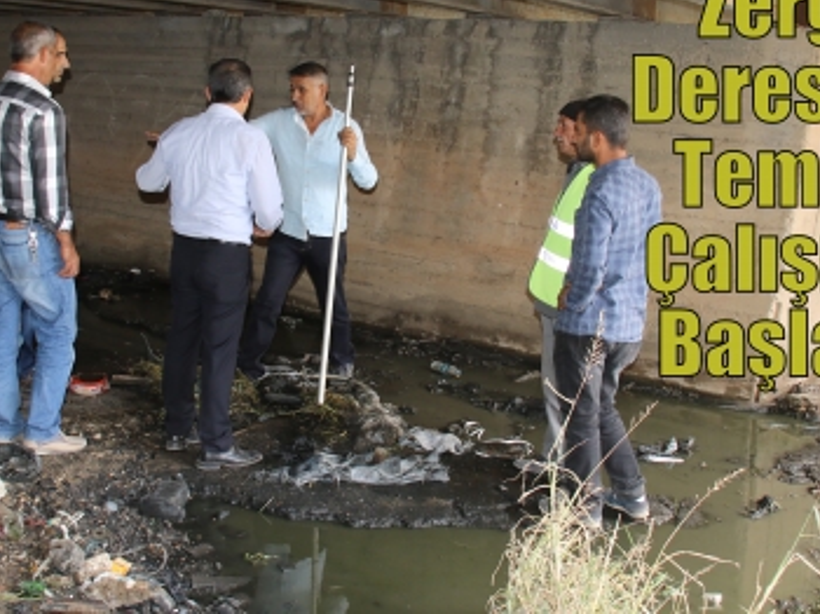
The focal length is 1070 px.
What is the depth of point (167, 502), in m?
5.113
